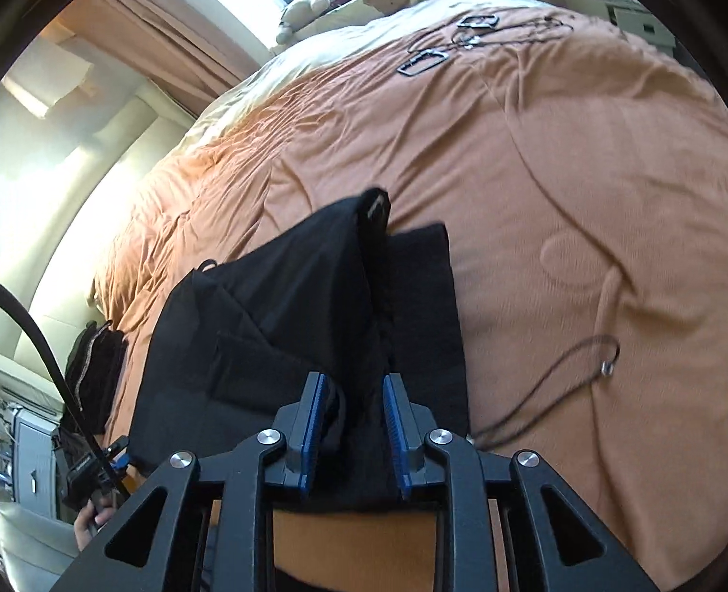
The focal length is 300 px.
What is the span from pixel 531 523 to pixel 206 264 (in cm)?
59.2

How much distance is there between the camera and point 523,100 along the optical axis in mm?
278

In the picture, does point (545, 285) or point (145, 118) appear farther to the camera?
point (145, 118)

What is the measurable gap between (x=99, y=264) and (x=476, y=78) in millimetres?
1247

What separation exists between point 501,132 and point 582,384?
0.895 ft

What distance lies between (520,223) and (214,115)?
1.361 m

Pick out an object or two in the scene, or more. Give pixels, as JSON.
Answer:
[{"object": "dark garment", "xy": [94, 371]}, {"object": "pants", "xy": [300, 295]}, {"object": "thin black cord", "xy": [563, 380]}]

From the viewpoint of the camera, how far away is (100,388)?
0.514 m

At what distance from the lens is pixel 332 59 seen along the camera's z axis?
747 mm

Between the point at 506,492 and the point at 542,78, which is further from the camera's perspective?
the point at 542,78

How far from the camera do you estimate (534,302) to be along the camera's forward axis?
0.645ft

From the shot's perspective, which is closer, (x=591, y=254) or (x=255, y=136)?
(x=591, y=254)

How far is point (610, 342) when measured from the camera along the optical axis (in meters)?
0.151

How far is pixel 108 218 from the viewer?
0.907 m

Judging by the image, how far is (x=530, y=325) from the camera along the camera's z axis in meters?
0.192

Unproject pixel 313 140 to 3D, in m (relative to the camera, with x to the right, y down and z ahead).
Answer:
(-0.090, -0.285, 0.501)

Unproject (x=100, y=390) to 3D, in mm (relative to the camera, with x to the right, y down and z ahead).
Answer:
(-656, 231, 514)

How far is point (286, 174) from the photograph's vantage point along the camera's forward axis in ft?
1.637
